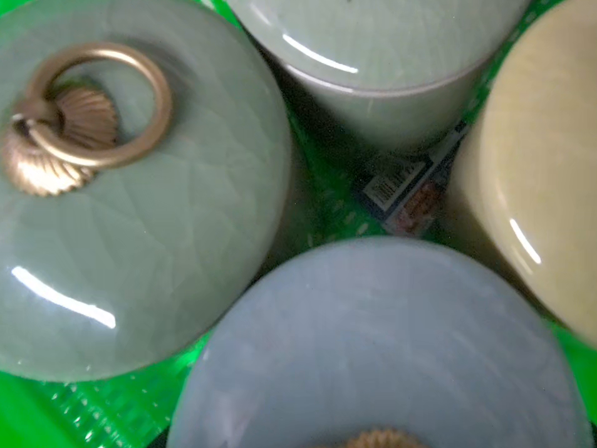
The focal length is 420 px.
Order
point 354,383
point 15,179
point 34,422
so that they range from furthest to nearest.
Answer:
point 34,422
point 15,179
point 354,383

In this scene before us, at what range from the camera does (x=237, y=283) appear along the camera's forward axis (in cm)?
8.9

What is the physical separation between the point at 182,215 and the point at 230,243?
0.010 meters

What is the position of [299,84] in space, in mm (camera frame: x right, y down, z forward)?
(1, -31, 102)

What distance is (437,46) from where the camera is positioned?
0.087m

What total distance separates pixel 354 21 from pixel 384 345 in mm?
63

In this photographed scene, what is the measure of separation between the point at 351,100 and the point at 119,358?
6.9cm

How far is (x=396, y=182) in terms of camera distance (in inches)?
6.62

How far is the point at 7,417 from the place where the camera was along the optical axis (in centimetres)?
17.6

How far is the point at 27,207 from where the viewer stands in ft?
0.294

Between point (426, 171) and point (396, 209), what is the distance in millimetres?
19

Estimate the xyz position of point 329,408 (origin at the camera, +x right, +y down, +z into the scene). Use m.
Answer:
(0.006, 0.027, 0.068)

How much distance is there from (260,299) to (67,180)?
4.1 cm

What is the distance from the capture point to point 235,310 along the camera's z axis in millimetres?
81

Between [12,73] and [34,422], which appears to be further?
[34,422]

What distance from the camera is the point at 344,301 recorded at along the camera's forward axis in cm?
7.4

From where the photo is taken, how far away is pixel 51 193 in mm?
88

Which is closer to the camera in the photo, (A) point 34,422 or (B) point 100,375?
(B) point 100,375

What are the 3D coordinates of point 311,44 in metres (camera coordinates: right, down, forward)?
(0.004, -0.037, 0.093)

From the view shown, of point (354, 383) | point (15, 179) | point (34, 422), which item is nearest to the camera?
point (354, 383)

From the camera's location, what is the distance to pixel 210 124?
8.9 centimetres

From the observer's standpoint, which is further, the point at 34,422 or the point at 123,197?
the point at 34,422

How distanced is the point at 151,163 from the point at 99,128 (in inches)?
0.43
